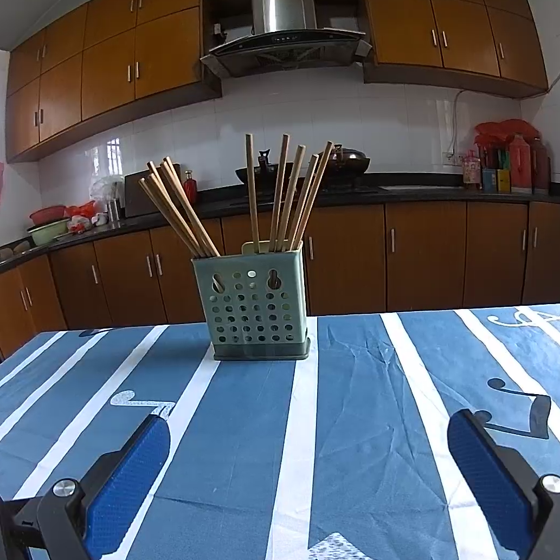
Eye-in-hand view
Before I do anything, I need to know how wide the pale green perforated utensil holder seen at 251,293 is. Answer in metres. approximately 0.131 m
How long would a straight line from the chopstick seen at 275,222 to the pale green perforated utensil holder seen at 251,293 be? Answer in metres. approximately 0.092 m
